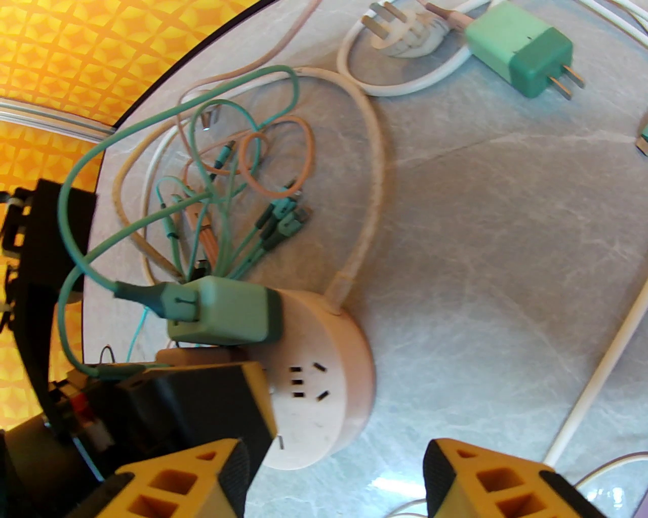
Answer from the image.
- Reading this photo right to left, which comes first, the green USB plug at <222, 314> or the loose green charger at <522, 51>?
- The loose green charger
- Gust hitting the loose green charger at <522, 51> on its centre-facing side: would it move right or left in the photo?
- Right
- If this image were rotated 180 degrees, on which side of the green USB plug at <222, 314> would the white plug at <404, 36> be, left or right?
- Left
